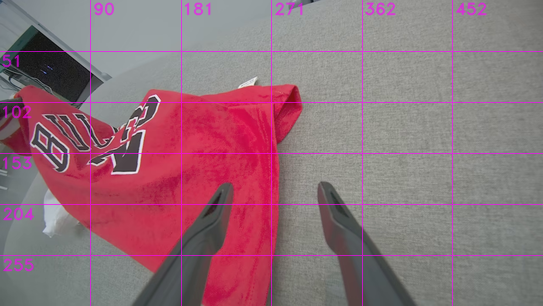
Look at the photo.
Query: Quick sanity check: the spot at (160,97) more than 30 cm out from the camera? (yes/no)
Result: no
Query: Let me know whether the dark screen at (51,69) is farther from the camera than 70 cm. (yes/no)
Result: yes
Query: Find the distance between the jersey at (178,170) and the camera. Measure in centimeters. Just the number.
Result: 17.3
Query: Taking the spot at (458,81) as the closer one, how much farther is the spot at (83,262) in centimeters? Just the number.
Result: 8.0
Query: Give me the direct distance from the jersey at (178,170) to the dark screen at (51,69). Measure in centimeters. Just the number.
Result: 186.5
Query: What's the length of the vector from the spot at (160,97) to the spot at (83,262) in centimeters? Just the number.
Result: 20.8
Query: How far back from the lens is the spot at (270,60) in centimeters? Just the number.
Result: 25.6
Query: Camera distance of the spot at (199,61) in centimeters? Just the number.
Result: 34.1
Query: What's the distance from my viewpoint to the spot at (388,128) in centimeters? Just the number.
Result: 15.2
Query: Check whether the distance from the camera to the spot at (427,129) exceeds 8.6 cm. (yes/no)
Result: yes
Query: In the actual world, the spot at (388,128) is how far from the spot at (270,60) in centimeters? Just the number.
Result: 16.5
